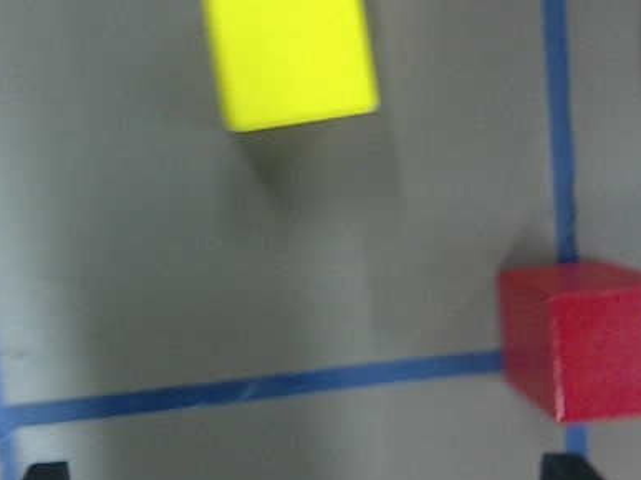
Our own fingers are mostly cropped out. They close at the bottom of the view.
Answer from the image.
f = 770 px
Please report the left/right offset of the red block from the gripper.
right 11.2 cm

Measured only along the gripper's pointing direction, how far away from the fingertips is the red block?
about 11.3 cm

